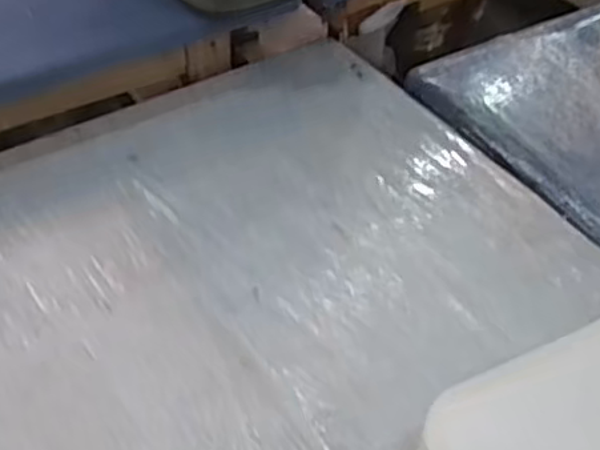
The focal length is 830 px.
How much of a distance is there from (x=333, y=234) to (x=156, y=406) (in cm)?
35.8

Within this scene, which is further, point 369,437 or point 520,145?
point 520,145

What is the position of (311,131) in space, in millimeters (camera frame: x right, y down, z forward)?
(17, -156, 1360)

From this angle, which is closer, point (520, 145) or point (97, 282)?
point (97, 282)

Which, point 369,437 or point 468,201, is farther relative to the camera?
point 468,201

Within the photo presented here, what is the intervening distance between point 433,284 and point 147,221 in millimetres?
408

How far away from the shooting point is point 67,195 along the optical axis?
1.219m

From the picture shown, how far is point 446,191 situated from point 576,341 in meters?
0.281

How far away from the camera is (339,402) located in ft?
3.290

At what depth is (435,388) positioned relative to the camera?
39.88 inches

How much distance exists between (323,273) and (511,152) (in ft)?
1.249

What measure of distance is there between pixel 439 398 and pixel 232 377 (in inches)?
9.46

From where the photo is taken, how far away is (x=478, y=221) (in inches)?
47.11

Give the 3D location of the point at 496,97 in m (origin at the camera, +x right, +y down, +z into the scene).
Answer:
(0.322, -0.215, 1.402)

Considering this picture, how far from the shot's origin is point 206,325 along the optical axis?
3.502 ft

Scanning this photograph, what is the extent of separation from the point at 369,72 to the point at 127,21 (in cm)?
42.6

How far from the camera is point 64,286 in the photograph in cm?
110.2

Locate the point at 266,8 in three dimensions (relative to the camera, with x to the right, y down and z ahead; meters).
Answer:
(-0.061, -0.385, 1.439)

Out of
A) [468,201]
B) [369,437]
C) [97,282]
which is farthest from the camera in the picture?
[468,201]

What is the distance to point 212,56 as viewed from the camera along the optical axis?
1426 mm

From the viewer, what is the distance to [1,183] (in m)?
1.236

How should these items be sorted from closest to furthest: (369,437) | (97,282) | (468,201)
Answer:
(369,437) < (97,282) < (468,201)

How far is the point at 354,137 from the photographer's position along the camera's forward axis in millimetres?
1345
